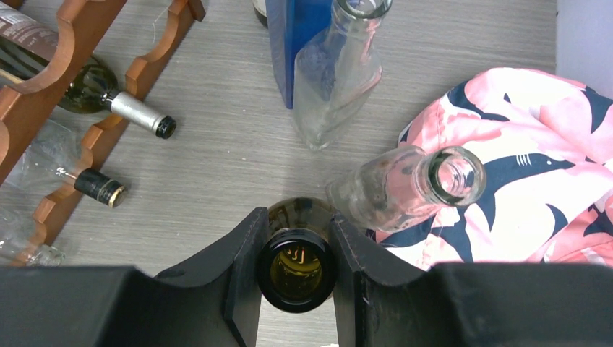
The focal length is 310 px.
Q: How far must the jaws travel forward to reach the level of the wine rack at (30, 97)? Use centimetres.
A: Approximately 13.4 cm.
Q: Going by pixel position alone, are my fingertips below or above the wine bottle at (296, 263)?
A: In the shot, the fingertips are above the wine bottle at (296, 263).
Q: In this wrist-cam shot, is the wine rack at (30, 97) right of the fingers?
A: No.
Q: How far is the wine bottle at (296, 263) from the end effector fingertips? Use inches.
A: 1.2 in in a straight line.
